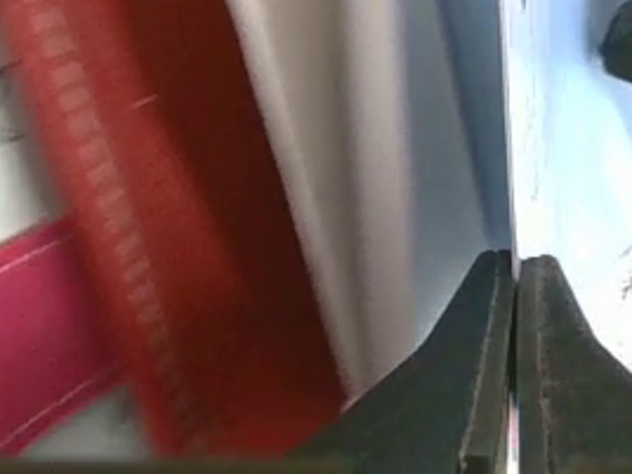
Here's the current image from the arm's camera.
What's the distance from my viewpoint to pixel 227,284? 5in
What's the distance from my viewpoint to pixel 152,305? 5in
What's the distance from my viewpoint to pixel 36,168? 5in
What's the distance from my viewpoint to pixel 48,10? 5in
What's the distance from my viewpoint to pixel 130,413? 5in
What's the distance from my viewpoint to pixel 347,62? 6in
